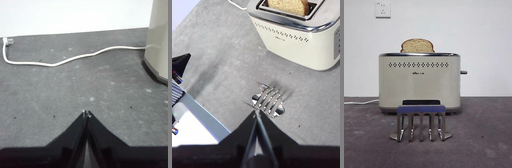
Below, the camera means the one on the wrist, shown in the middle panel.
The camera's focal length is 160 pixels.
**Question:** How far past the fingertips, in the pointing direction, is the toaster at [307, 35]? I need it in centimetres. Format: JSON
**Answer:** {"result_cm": 23.8}

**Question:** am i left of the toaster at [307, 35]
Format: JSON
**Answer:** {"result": true}

